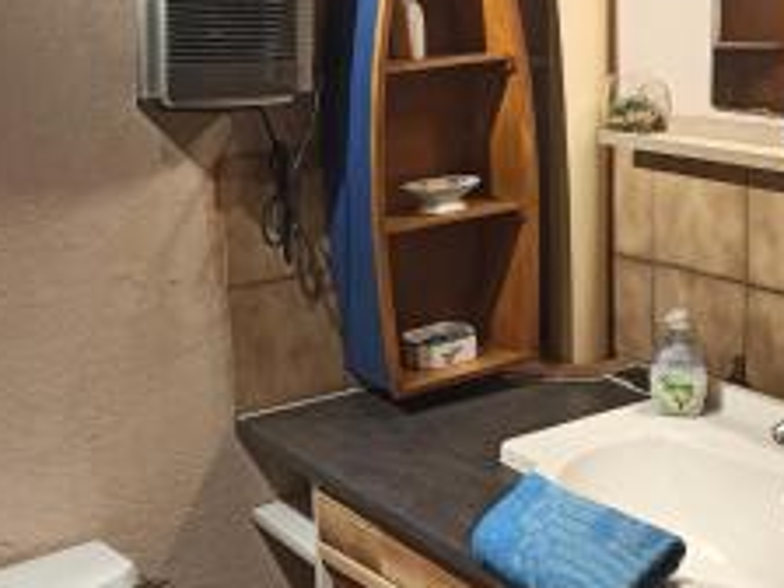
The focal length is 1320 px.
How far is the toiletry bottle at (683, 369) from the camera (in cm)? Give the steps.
Edge pixels: (680, 308), (679, 417)
Real span ≈ 16.4 cm
Span in the image = sqrt((680 - 679)^2 + (417 - 308)^2) = 109 px
Distance = focal length * real span / span in the image = 1320 * 16.4 / 109 = 198.6 cm
